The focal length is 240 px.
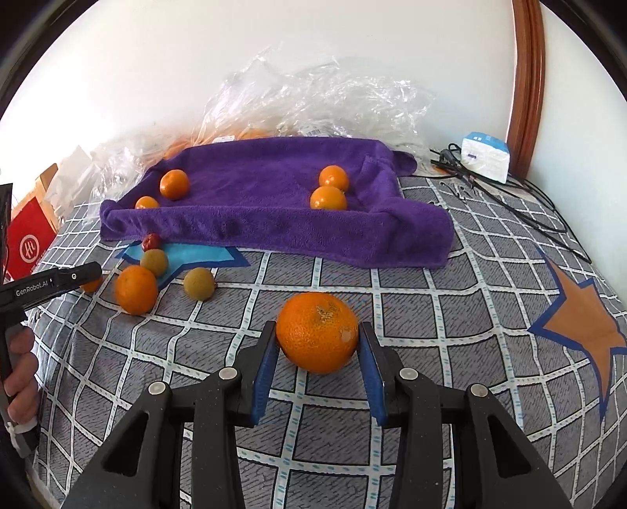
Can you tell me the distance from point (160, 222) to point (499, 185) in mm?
477

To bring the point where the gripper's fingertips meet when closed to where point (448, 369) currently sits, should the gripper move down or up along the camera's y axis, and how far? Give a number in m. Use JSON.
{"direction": "down", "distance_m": 0.024}

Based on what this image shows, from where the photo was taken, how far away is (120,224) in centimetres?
21.4

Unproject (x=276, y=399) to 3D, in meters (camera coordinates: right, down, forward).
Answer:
(-0.022, 0.071, 0.114)

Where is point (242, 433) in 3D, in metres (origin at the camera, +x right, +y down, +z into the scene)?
(-0.039, 0.085, 0.098)

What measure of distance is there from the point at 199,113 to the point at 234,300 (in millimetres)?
491

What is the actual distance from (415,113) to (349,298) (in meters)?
0.368

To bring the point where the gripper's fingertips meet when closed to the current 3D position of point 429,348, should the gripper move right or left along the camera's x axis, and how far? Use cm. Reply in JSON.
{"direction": "right", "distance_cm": 6.7}

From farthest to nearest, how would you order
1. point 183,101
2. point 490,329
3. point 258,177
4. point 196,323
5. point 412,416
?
point 183,101, point 258,177, point 196,323, point 490,329, point 412,416

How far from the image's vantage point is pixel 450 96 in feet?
1.162

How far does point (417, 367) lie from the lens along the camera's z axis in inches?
4.83

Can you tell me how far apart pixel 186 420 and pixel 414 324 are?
0.440 feet

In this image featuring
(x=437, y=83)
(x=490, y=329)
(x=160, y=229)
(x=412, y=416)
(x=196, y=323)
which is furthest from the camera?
(x=437, y=83)

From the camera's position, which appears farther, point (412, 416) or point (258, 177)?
point (258, 177)

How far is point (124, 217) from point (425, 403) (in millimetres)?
311

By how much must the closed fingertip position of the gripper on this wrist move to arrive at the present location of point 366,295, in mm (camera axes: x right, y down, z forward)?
(32, -17, 31)

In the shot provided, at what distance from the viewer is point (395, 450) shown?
0.089m

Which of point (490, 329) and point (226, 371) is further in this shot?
point (490, 329)

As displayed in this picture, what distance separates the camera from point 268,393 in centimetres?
8.2

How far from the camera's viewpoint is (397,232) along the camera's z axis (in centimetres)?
16.8

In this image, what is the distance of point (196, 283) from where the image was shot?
6.18 inches

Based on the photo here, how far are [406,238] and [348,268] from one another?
0.049 meters

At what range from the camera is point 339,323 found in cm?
10.3

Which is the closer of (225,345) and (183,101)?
(225,345)

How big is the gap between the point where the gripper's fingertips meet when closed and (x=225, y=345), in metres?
0.060

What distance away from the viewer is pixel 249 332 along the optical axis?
14.4 cm

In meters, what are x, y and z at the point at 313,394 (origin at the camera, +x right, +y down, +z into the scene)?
(-0.002, 0.068, 0.116)
